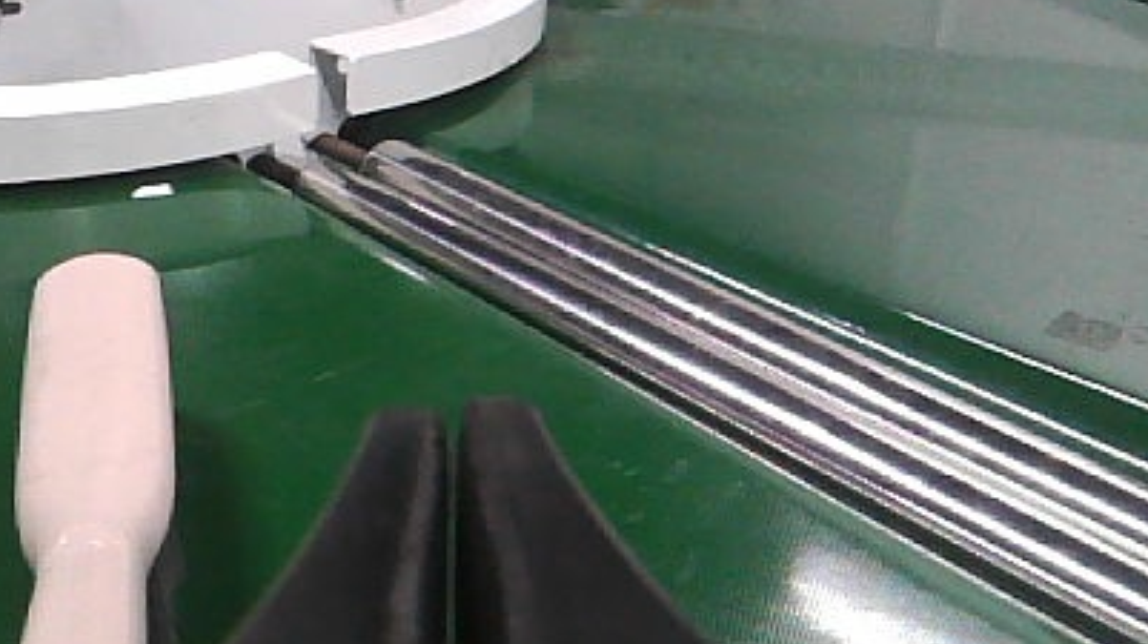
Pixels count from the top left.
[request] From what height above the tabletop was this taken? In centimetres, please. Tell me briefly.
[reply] The camera is at 24.6 centimeters.
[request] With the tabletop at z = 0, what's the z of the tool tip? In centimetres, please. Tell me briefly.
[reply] The tips are 17.5 centimeters up.
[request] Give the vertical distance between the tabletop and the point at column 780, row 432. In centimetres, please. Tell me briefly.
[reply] Its height is 0.0 centimeters.
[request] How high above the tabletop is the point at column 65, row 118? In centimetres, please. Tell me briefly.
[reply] Its height is 3.2 centimeters.
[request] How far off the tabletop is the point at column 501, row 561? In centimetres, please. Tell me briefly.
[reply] Its height is 18.8 centimeters.
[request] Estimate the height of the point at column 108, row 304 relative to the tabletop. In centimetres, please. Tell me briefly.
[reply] Its height is 5.4 centimeters.
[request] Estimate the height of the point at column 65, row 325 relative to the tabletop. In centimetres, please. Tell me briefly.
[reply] Its height is 5.3 centimeters.
